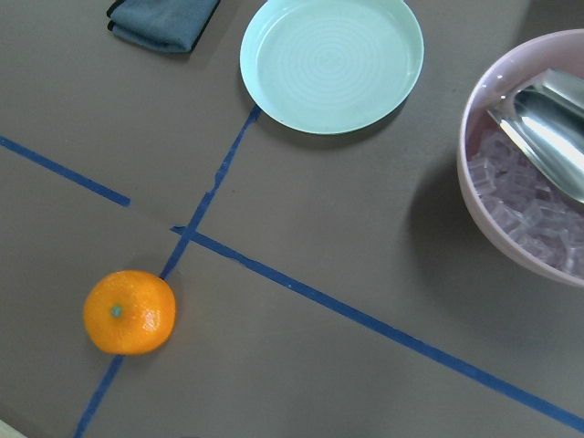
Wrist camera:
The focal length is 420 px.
### What is the true 3D distance from point 217,157 to point 556,44?
roughly 308 mm

### From the camera's viewpoint, is point 556,44 closer in than point 88,354?
yes

### How far into the scene is point 217,157, counting from the camera?
roughly 431 mm

### Work out how far point 440,377 is from the camera's viewpoint.
roughly 352 mm

### what is distance of point 464,233 to the camera
roughly 381 mm

### Distance of point 464,233 relative to point 440,377?
roughly 127 mm

### what depth is point 257,267 at
roughly 396 mm

### Looking at this photo, what's the depth of point 360,76?
roughly 431 mm

